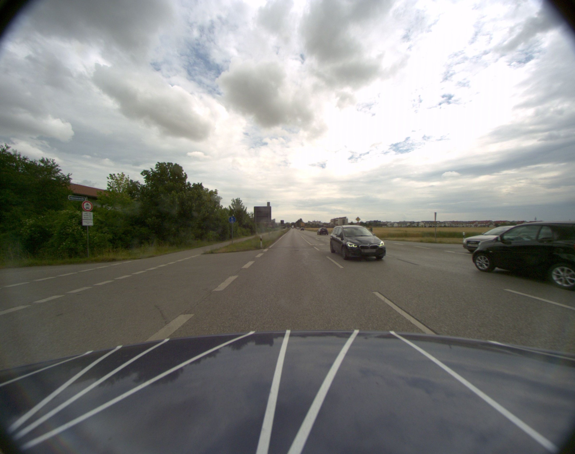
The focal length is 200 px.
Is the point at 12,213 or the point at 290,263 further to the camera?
the point at 12,213

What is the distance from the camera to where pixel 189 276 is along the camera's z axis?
7.31m

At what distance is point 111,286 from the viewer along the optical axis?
20.6 feet

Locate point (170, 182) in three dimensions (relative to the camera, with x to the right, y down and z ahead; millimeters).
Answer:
(-11237, -4470, 19271)

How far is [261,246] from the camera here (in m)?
16.4

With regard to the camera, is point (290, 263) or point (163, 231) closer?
point (290, 263)

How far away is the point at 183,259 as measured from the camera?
11634mm

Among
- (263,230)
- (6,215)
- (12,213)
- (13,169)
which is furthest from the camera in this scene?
(263,230)

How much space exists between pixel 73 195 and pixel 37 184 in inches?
91.2

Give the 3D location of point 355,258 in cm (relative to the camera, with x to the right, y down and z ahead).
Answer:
(287, 127, 873)

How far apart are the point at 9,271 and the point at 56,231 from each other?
9.78 ft

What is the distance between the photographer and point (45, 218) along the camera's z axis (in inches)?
558

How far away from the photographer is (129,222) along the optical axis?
1773cm

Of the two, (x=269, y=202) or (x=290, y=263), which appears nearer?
(x=290, y=263)

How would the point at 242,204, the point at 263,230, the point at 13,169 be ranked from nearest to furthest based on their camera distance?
the point at 13,169, the point at 242,204, the point at 263,230

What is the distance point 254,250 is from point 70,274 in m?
9.32

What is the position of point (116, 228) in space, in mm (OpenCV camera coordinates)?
(-13845, -87, 16219)

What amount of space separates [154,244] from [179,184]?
19.0ft

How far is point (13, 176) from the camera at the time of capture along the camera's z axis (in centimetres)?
1243

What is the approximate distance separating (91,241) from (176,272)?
775 centimetres

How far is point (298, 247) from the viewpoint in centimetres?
1728

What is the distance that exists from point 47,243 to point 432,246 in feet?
82.1

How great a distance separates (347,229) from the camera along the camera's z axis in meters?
10.8
